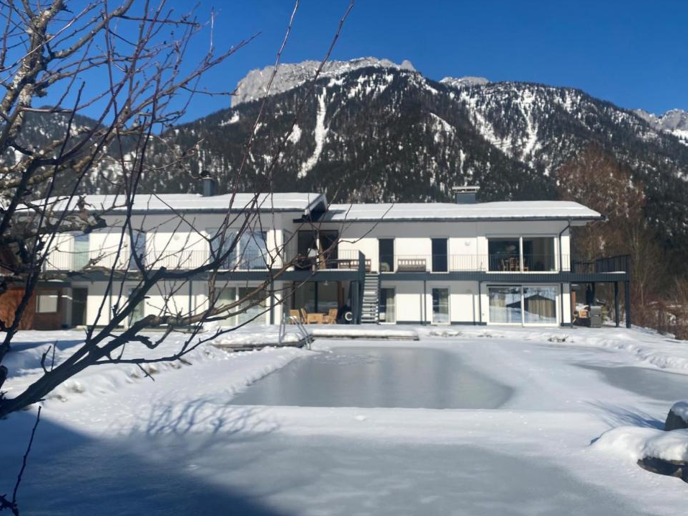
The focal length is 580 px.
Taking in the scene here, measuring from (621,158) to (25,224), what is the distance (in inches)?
3127

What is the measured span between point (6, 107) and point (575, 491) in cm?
465

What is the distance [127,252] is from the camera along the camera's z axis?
20053 mm

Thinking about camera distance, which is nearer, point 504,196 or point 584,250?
point 584,250

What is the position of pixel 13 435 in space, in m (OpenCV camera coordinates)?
(-3.45, 1.86, 6.12)

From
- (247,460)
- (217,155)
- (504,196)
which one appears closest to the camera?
(217,155)

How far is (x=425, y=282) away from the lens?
24.4m

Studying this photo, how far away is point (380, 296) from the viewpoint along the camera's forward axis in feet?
81.8

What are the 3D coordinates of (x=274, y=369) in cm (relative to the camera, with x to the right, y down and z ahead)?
(-138, 222, 1164)

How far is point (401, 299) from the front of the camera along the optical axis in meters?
24.9

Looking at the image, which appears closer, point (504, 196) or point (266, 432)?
point (266, 432)

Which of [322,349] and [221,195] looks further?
[221,195]

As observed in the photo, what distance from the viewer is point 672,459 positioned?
484 centimetres

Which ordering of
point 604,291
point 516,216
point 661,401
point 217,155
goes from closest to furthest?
point 217,155 → point 661,401 → point 516,216 → point 604,291

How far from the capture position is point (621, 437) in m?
5.49

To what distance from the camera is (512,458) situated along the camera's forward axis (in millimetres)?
5424

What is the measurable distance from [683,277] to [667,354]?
20.4 meters

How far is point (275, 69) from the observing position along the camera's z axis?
7.57 ft

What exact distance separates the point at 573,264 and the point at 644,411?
18.3 metres

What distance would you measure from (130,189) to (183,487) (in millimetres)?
3469

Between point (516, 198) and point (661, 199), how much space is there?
593 inches

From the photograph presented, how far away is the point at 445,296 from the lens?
2480 cm

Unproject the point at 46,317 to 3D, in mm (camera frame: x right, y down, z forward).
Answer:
(-11067, 2194, 21745)
